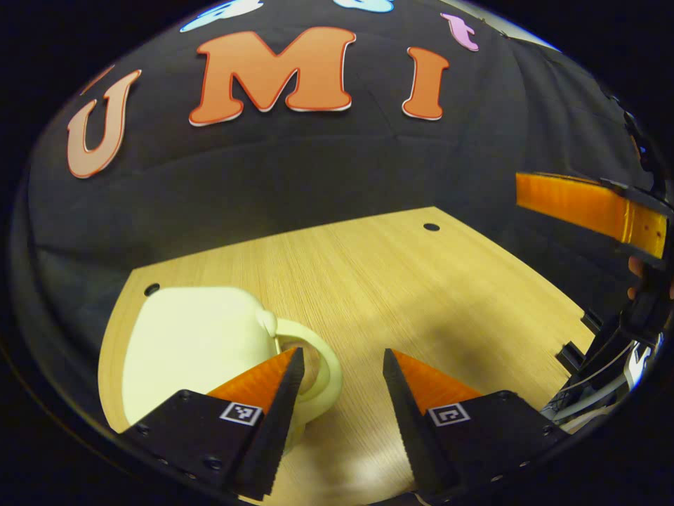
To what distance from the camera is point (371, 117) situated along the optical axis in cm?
45.4

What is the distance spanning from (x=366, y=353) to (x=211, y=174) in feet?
1.70

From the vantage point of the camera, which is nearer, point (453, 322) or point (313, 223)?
point (453, 322)

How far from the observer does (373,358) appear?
0.31 meters

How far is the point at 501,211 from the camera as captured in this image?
60.4cm

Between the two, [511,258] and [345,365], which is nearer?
[345,365]

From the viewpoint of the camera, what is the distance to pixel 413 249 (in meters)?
0.54

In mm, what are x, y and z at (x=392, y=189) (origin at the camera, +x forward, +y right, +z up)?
(653, 173, 226)

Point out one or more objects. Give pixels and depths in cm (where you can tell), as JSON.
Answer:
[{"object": "handle", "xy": [317, 372]}, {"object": "wooden table", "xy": [430, 295], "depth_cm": 41.1}, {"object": "cream suitcase", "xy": [191, 352]}]

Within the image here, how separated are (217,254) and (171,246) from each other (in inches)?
5.67

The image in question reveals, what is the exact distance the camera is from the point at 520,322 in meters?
0.31

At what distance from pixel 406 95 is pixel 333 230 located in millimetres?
487

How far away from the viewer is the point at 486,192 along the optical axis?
0.64m

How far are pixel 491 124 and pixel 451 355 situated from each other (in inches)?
31.50

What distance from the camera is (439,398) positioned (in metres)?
0.07

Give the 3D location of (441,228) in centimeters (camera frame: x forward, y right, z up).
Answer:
(62.8, 32.3, 8.8)

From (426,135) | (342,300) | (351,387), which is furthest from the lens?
(426,135)

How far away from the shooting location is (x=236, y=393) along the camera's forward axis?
7.9cm
